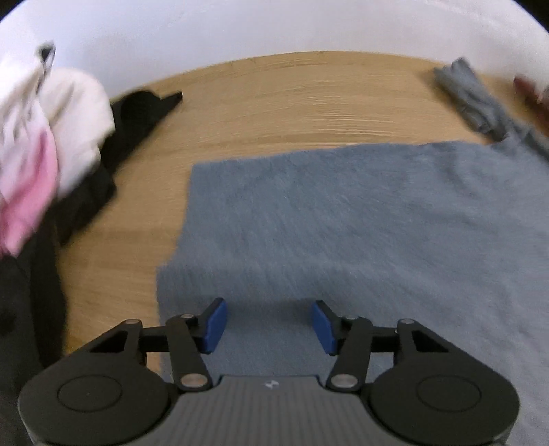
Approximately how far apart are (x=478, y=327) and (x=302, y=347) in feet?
0.44

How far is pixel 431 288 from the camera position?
157 mm

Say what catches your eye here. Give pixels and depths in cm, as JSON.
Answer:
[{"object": "wooden table", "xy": [309, 103], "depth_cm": 32.1}, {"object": "grey shirt", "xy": [360, 223], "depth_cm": 20.1}, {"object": "black garment", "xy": [137, 113], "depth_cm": 33.1}]

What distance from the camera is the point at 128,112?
31.9 centimetres

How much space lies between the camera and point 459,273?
0.16 metres

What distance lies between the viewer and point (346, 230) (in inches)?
7.87

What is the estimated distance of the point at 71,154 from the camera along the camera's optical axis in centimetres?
27.2

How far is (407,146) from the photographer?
23.7 cm

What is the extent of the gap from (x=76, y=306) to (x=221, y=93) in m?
0.40

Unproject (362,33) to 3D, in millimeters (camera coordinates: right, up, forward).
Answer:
(189, 426, 371)

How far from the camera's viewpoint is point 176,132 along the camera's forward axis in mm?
346

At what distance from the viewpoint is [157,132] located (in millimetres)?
362

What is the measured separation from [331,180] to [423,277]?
119 millimetres

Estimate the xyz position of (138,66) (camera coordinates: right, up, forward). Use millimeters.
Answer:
(-334, 440, 468)

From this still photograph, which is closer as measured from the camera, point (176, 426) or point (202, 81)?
point (176, 426)

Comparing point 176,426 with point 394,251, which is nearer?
point 176,426

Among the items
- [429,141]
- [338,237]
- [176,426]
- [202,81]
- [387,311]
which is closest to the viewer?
[176,426]

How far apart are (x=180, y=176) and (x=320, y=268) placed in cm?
20.1
